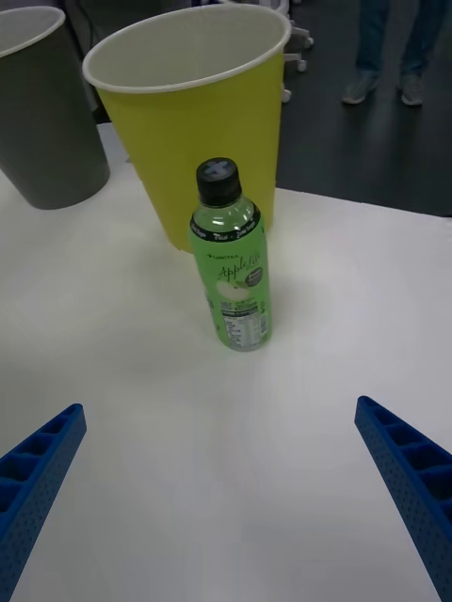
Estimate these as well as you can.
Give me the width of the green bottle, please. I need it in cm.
5.7
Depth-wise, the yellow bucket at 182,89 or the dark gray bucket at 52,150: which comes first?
yellow bucket
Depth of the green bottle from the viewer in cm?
27.4
